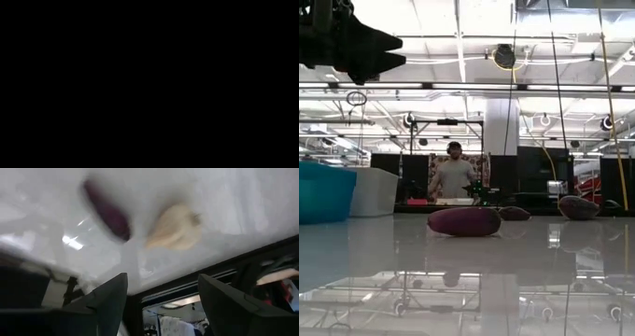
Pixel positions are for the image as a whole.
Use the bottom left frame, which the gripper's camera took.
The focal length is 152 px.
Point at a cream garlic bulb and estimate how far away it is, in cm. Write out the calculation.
Pixel: (175, 228)
Edge pixels: (172, 249), (175, 204)
Size in pixels = √((175 - 172)² + (249 - 204)²) = 45 px
Physical size ≈ 3.9 cm
Distance = focal length · physical size / size in pixels = 152 · 3.9 / 45 = 13.2 cm
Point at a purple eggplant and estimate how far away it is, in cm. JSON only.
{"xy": [108, 212], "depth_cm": 13.0}
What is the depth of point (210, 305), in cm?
8.7
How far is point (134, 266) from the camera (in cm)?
22.8
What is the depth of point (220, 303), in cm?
7.9
